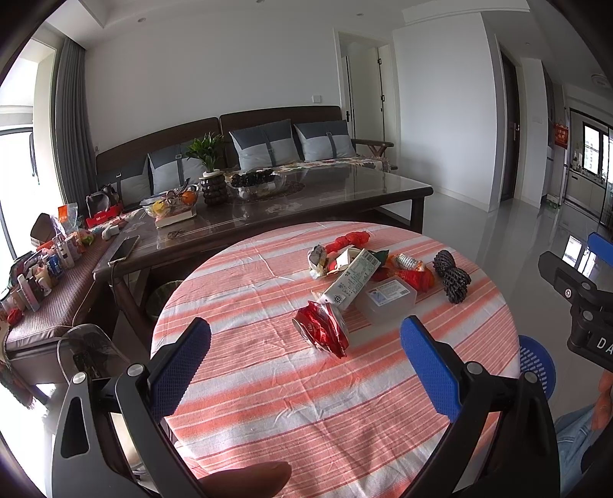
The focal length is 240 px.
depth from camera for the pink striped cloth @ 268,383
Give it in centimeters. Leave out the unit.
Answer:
26.5
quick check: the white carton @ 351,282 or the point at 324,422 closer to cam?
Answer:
point at 324,422
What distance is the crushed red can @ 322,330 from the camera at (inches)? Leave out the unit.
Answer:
11.3
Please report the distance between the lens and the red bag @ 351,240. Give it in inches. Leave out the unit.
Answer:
20.7
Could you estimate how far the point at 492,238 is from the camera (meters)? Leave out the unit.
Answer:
1.488
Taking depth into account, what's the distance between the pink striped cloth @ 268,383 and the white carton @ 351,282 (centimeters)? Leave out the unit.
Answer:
18.7
